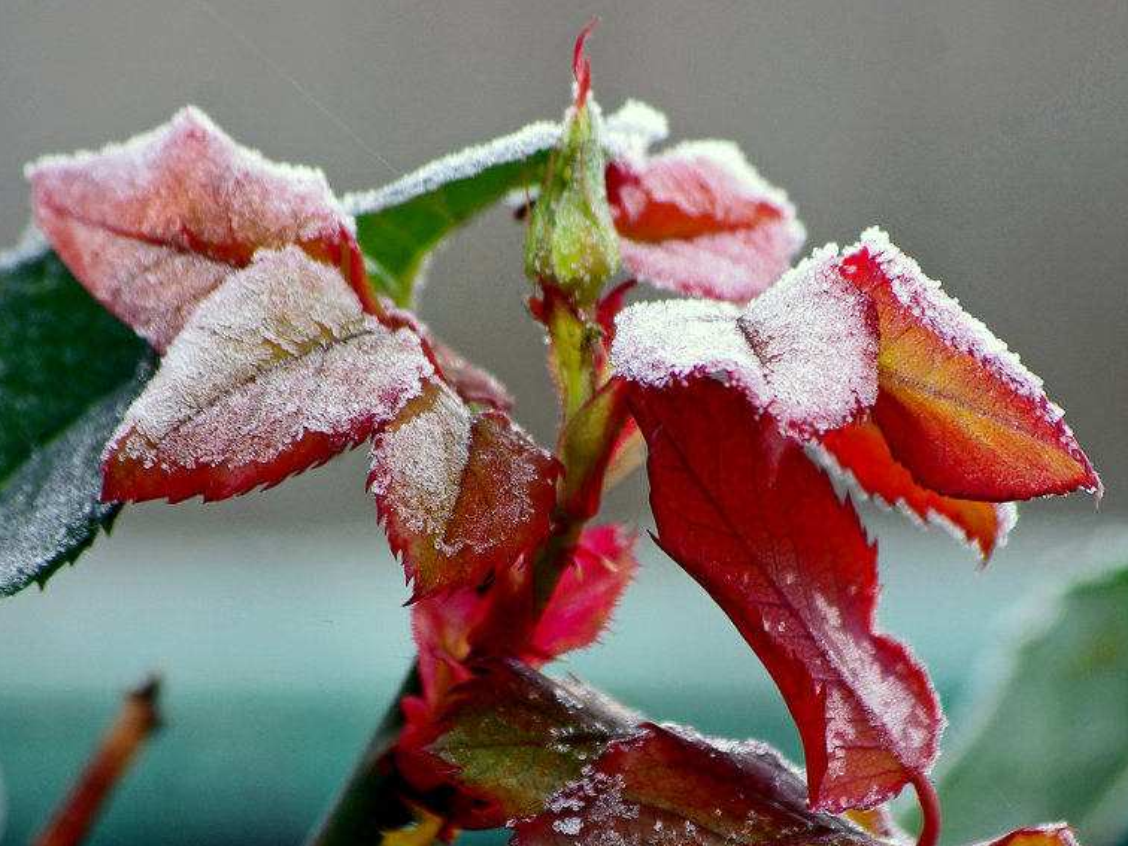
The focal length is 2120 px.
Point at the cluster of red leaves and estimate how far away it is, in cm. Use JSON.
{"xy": [728, 506], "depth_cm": 14.2}
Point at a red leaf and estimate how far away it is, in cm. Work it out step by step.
Pixel: (875, 378)
Edge pixels: (634, 306), (1100, 485)
Size in the image = √((1100 − 634)² + (485 − 306)²) = 499 px
Real size ≈ 3.3 cm
Depth = focal length × real size / size in the image = 2120 × 3.3 / 499 = 14.0 cm
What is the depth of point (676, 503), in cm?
14.0
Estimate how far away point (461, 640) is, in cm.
15.2
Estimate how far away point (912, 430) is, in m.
0.144
